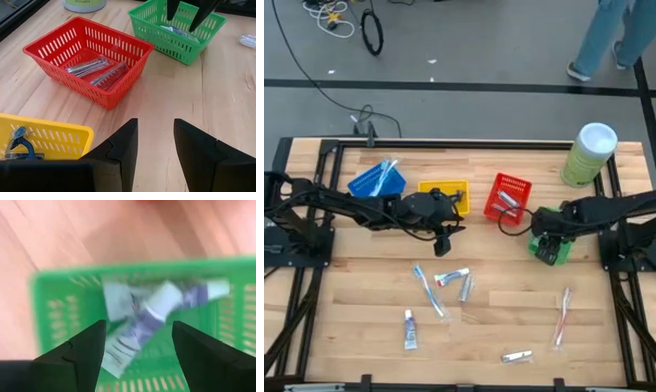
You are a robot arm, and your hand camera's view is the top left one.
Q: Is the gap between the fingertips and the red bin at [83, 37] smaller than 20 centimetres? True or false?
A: false
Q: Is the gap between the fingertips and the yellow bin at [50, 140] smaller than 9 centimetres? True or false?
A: false
